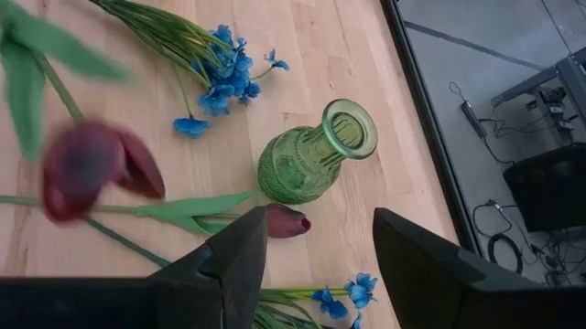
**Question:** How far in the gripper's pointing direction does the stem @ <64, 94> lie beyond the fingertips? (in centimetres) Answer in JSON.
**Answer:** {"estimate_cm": 17.4}

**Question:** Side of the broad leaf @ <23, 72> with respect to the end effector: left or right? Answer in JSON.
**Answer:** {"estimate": "left"}

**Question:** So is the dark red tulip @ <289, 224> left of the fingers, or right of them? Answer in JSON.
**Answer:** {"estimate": "left"}

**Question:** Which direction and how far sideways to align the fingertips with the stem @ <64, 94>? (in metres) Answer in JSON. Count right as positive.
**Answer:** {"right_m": -0.219}

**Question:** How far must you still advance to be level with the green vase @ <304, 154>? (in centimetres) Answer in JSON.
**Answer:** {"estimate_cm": 14.7}

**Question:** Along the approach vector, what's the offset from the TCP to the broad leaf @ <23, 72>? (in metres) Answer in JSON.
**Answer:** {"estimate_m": 0.068}

